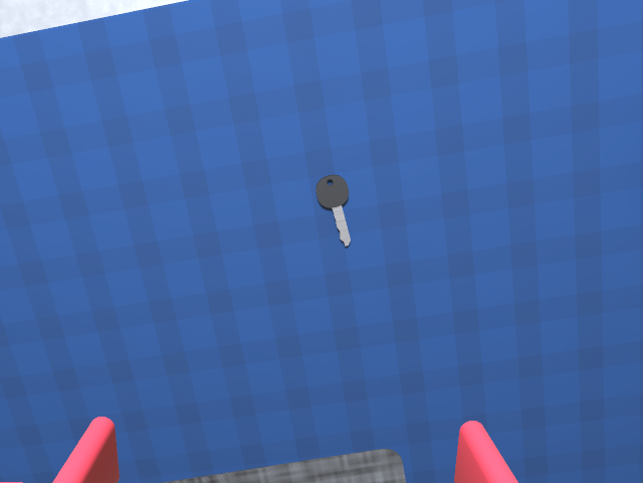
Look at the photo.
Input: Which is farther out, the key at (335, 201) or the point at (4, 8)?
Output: The point at (4, 8).
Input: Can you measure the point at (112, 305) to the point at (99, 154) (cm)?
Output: 10.1 centimeters.
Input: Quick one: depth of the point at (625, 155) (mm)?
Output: 313 millimeters.
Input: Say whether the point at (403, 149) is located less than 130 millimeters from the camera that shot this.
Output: Nope.
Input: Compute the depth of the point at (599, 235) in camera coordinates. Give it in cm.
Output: 32.5 centimeters.
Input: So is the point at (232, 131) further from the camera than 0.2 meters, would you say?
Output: Yep.
